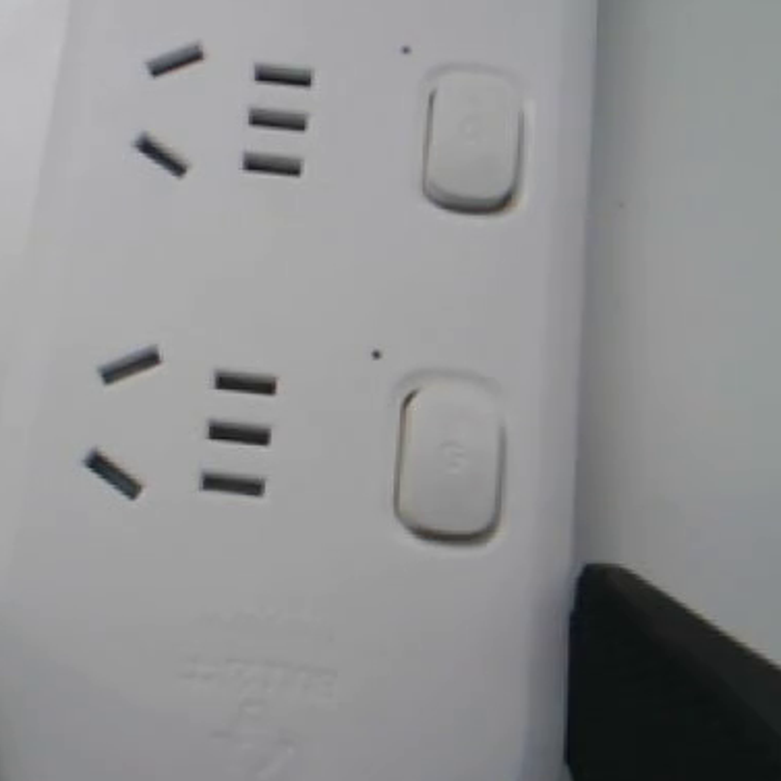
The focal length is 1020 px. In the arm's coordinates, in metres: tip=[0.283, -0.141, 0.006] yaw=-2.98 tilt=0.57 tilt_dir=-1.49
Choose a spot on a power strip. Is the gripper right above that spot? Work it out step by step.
Power strip: pixel (255, 647)
Where the gripper would land: (265, 685)
Offset right in the picture ≈ -0.001 m
Offset up in the picture ≈ 0.004 m
Picture right, in the arm's axes = (cos(yaw), sin(yaw)) = (cos(-2.98), sin(-2.98)) = (-0.987, -0.161)
Picture up, in the arm's axes = (-sin(yaw), cos(yaw)) = (0.161, -0.987)
Move = offset right × picture right + offset up × picture up = -0.001 × (-0.987, -0.161) + 0.004 × (0.161, -0.987) = (0.002, -0.004) m
New position = tip + move = (0.283, -0.141) + (0.002, -0.004) = (0.285, -0.145) m
Length of the move = √(0.002² + (-0.004)²) = 0.004 m
Lined up (within 0.02 m)? 0.004 < 0.02, so yes
